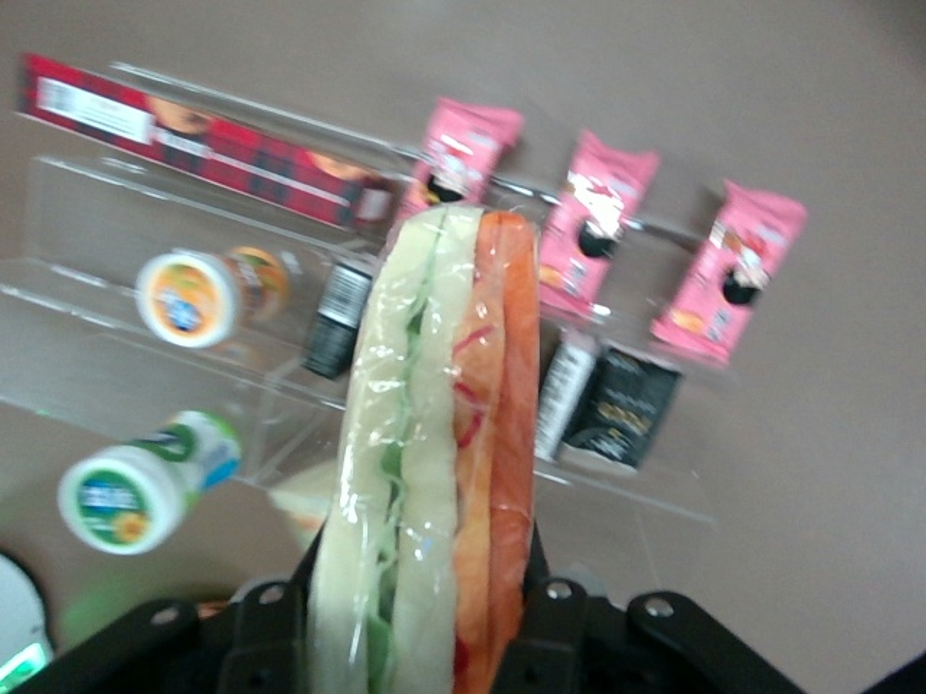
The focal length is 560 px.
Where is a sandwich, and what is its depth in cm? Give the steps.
Position in the image: (436, 461)
Edge pixels: (340, 443), (533, 465)
Size in pixels = sqrt((533 - 340)^2 + (465 - 443)^2) = 194 px
Physical size ≈ 4.6 cm
Distance from the camera = focal length * physical size / size in pixels = 560 * 4.6 / 194 = 13.3 cm
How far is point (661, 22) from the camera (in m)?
0.414
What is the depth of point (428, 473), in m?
0.126
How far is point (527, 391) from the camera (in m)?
0.143
